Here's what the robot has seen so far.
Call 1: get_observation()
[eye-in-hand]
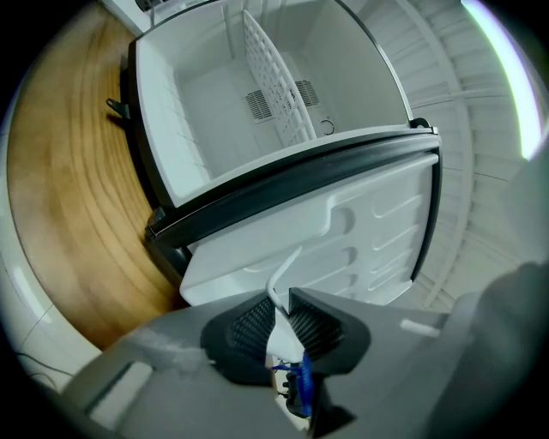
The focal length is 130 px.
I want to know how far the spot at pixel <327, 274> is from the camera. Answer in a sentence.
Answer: The camera sees the spot at pixel <327, 274> at a depth of 17.7 centimetres.
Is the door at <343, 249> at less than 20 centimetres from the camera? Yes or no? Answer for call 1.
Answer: Yes
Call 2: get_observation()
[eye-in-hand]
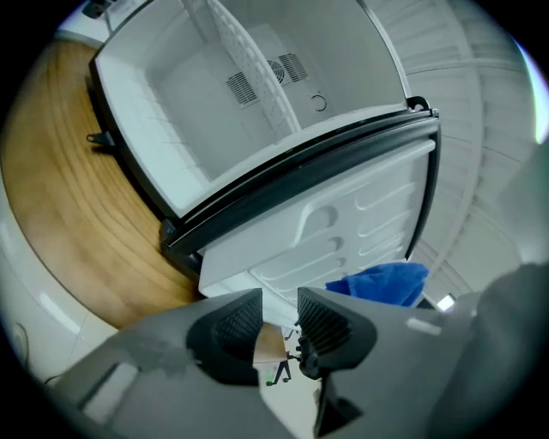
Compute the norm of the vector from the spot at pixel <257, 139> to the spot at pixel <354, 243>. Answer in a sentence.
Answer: The spot at pixel <257, 139> and the spot at pixel <354, 243> are 33.2 centimetres apart.
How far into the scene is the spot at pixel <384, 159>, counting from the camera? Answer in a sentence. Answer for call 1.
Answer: The spot at pixel <384, 159> sits 10.9 centimetres from the camera.
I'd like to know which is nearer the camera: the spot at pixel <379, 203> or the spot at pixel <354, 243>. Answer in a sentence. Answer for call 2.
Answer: Of the spot at pixel <379, 203> and the spot at pixel <354, 243>, the camera is closer to the spot at pixel <379, 203>.
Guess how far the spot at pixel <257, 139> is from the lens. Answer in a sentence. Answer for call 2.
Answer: The distance from the camera to the spot at pixel <257, 139> is 30.3 centimetres.
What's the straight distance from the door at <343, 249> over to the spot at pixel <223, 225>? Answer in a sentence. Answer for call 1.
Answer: Taking depth into account, the door at <343, 249> and the spot at pixel <223, 225> are 15.0 centimetres apart.
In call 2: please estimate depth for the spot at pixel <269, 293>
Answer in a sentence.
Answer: The spot at pixel <269, 293> appears at a camera distance of 25.0 centimetres.
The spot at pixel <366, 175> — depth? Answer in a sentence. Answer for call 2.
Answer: Measured from the camera, the spot at pixel <366, 175> is 11.6 centimetres away.
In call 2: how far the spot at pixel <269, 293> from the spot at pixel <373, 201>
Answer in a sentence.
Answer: The segment joining the spot at pixel <269, 293> and the spot at pixel <373, 201> has a length of 25.2 centimetres.
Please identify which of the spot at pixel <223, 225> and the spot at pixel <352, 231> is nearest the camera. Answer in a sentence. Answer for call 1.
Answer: Of the spot at pixel <352, 231> and the spot at pixel <223, 225>, the one nearer the lens is the spot at pixel <223, 225>.
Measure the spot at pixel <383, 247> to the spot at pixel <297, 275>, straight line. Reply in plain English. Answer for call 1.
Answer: Straight-line distance, the spot at pixel <383, 247> to the spot at pixel <297, 275>: 14.9 centimetres.
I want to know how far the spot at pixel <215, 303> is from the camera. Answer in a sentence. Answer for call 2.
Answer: The distance between the lens and the spot at pixel <215, 303> is 8.1 centimetres.
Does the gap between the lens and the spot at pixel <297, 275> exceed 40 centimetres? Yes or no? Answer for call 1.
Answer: No
